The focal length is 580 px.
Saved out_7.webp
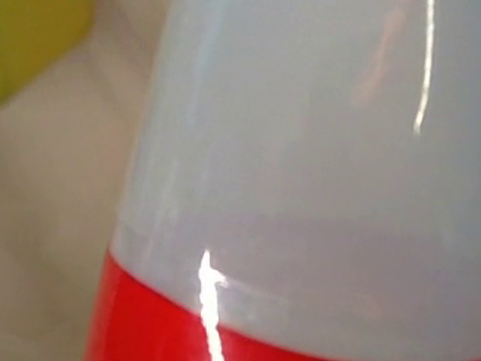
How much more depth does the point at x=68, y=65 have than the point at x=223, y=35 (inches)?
3.7 in
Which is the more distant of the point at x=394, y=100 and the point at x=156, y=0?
The point at x=156, y=0
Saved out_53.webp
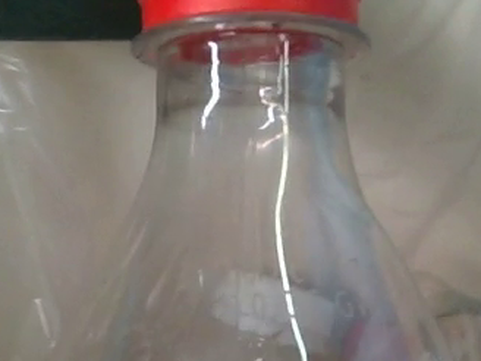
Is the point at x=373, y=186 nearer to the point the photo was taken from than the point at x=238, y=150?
No
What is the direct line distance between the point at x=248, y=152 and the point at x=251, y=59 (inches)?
0.5 in
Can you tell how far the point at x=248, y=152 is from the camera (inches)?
3.0 in
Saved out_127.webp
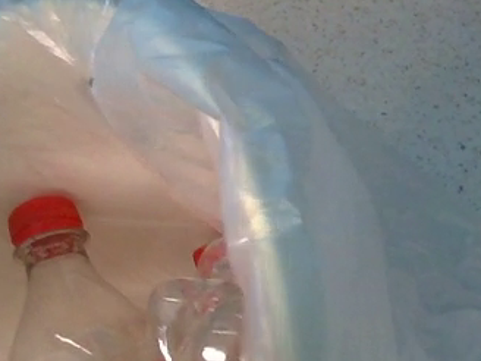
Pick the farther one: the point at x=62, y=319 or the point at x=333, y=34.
The point at x=333, y=34
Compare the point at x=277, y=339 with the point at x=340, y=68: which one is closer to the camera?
The point at x=277, y=339
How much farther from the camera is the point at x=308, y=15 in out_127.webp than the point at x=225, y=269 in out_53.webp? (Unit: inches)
18.6 in
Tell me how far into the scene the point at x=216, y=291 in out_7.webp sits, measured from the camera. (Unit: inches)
2.1 in
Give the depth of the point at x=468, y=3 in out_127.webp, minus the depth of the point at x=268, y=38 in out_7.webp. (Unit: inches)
15.5 in
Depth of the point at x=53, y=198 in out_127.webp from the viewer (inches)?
9.3 in
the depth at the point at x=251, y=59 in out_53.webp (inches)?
3.1 in
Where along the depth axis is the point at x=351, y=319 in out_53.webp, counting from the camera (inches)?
2.8 in
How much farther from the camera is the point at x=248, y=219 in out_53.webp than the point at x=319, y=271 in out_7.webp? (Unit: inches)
0.8 in
